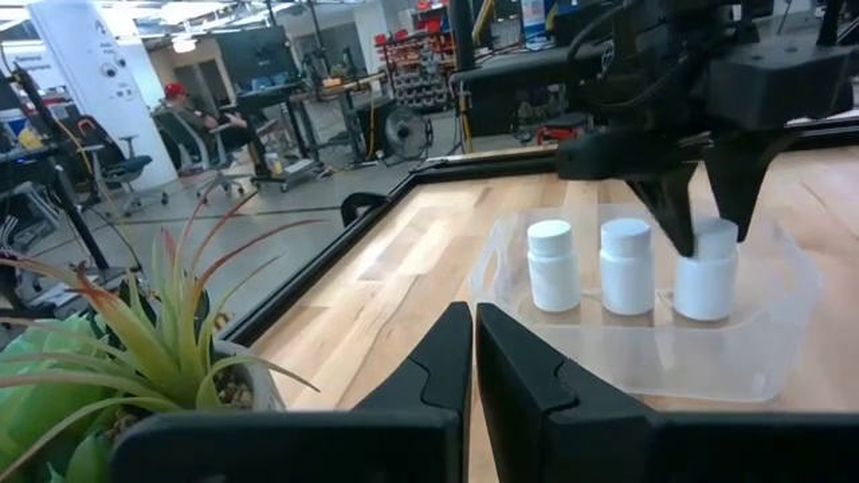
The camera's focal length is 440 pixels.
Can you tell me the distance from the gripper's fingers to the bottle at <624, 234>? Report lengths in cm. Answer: 25.3
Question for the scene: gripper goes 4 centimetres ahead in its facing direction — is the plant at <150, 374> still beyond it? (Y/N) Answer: N
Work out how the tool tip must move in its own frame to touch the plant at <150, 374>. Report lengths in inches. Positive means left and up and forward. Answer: (3.9, -1.2, 0.7)
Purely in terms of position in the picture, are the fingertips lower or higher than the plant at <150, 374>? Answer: higher
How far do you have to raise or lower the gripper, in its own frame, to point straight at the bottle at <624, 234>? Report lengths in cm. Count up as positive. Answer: -4.7
